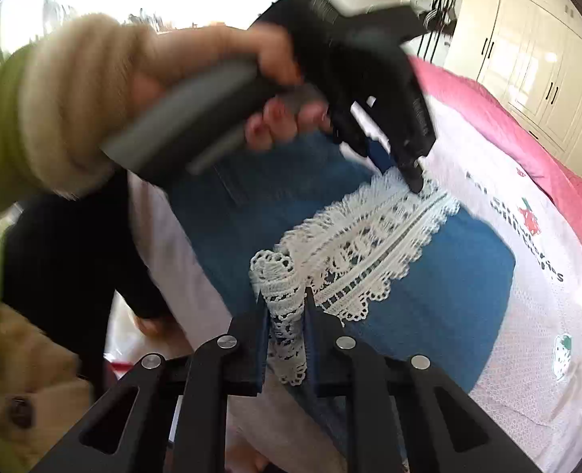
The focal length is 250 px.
camera range gap the spot at pixel x=300, y=107 over the spot at pixel x=183, y=85 (m): 0.03
camera range to the spot at pixel x=428, y=345 (m): 0.13
the spot at pixel x=316, y=321 camera distance (m): 0.09
the spot at pixel x=294, y=376 vs the spot at pixel x=364, y=407 closest: spot at pixel x=364, y=407
the spot at pixel x=377, y=192 distance from viewpoint (m): 0.18
distance from the spot at pixel x=428, y=345 to the spot at pixel x=364, y=407 (m): 0.11
